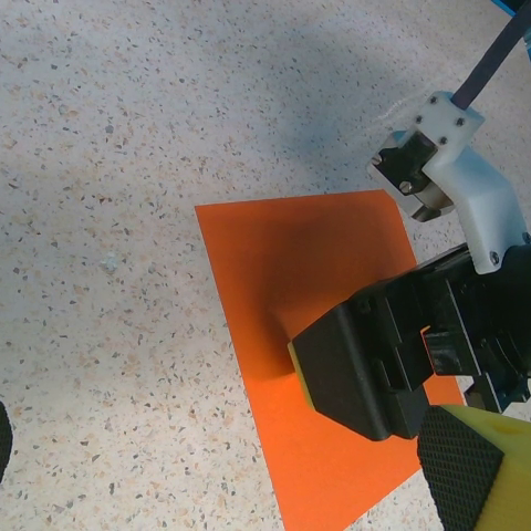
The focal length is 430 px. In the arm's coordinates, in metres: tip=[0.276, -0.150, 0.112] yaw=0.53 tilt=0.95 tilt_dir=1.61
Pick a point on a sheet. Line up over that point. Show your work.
Sheet: at (308, 266)
Where the gripper would land: (76, 416)
Error right in the image ≈ 0.135 m
Error up in the image ≈ 0.090 m
Image right, in the arm's axes = (cos(yaw), sin(yaw)) = (cos(0.53), sin(0.53)) = (0.863, 0.506)
Image up, in the arm's axes = (-sin(yaw), cos(yaw)) = (-0.506, 0.863)
Move = error right × image right + error up × image up = 0.135 × (0.863, 0.506) + 0.090 × (-0.506, 0.863) = (0.071, 0.146) m
Goal = tip + move = (0.276, -0.150) + (0.071, 0.146) = (0.347, -0.004) m
Distance to move = √(0.071² + 0.146²) = 0.162 m
Lined up before moving (within 0.02 m)? 0.162 ≥ 0.02, so no
